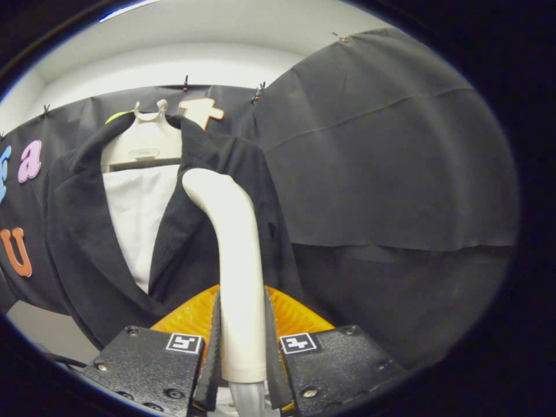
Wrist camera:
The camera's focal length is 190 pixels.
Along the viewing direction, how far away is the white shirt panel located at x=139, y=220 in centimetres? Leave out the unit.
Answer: 18.8
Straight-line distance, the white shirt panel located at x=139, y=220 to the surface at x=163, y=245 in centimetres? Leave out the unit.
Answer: 5.2
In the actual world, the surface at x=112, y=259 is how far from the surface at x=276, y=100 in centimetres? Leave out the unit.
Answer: 79.7
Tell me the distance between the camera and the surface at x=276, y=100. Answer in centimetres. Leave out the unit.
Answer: 64.9
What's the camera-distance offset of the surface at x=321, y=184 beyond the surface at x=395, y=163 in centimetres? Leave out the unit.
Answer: 17.9
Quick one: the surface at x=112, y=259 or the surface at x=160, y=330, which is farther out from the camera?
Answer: surface at x=112, y=259
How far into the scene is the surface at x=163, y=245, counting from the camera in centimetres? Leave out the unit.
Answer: 18.6
